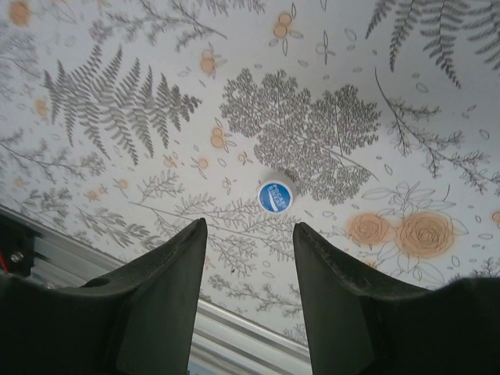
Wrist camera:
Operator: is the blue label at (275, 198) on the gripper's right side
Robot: Yes.
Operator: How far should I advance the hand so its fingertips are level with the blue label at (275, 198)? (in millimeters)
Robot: Something like 67 mm.
